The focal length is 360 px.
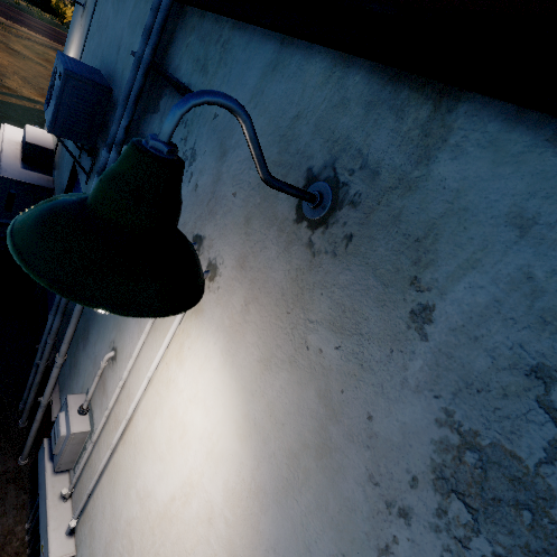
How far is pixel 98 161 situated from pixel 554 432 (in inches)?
137

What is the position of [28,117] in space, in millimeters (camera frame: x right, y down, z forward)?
(-7953, -5148, 10691)

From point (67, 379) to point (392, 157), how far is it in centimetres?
303

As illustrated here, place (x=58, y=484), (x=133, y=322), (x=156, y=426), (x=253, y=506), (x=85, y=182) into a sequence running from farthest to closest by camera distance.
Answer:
(x=85, y=182) → (x=58, y=484) → (x=133, y=322) → (x=156, y=426) → (x=253, y=506)

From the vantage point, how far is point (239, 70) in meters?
1.51

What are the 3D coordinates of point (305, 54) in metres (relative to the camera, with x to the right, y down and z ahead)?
(0.09, -0.77, 1.21)

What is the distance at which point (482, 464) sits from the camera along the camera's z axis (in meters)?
0.70

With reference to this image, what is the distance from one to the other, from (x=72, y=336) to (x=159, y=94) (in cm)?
185

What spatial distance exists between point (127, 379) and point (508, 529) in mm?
1804

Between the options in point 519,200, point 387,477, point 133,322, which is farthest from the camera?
point 133,322

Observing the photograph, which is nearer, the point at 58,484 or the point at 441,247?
the point at 441,247

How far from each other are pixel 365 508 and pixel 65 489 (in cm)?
230

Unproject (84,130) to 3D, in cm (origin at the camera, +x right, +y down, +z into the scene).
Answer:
(-169, -129, 296)

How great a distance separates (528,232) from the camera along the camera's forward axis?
0.69 m

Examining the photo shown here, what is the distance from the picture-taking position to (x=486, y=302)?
0.73 metres

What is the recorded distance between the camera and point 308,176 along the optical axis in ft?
3.69

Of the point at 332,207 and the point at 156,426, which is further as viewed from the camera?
the point at 156,426

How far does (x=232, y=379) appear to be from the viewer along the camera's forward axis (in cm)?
128

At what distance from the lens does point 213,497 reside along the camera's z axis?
50.1 inches

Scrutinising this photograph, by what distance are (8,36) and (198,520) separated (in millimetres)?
25882

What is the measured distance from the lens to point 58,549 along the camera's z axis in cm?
215

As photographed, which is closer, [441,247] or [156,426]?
[441,247]

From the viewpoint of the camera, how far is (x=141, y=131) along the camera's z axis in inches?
92.1
